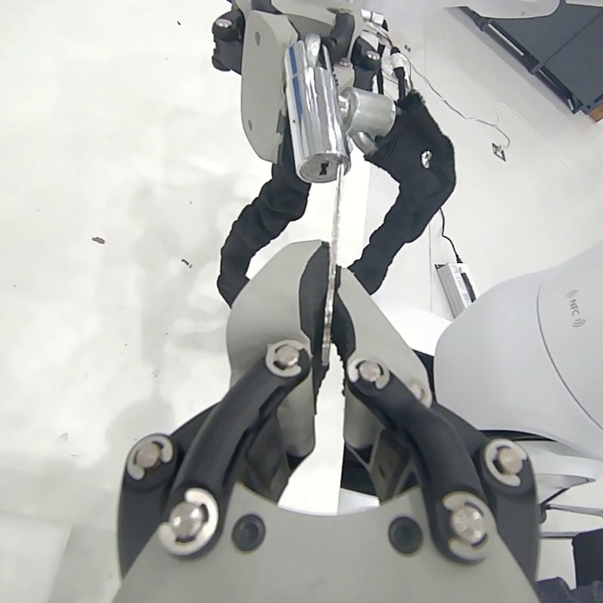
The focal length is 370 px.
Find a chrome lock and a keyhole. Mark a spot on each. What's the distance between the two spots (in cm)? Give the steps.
Chrome lock: pixel (316, 109), depth ~ 12.3 cm
Keyhole: pixel (324, 170), depth ~ 12.9 cm
Difference across the image ~ 1.9 cm
Depth difference = 12.9 - 12.3 = 0.6 cm
Distance = sqrt(difference across the image**2 + depth difference**2) = sqrt(1.9**2 + 0.6**2) = 2.0 cm
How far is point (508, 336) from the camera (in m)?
0.40
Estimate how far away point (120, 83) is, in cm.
43.0
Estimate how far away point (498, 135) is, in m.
2.65
